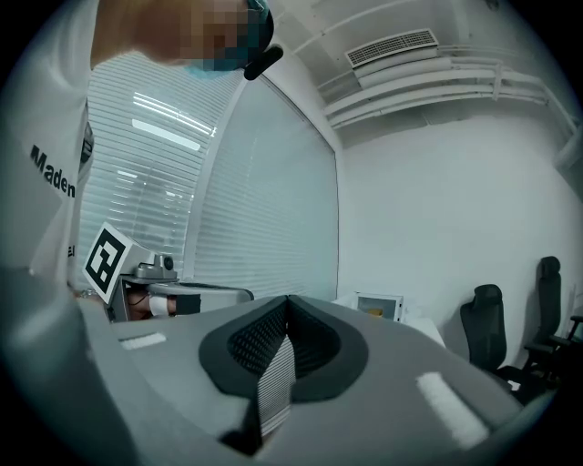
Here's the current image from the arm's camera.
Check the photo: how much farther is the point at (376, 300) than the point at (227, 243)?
The gap is 0.581 meters.
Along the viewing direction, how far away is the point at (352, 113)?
About 1.331 meters.
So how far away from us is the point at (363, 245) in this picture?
Roughly 1.429 meters.
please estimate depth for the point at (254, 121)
Somewhere near 0.639 meters.
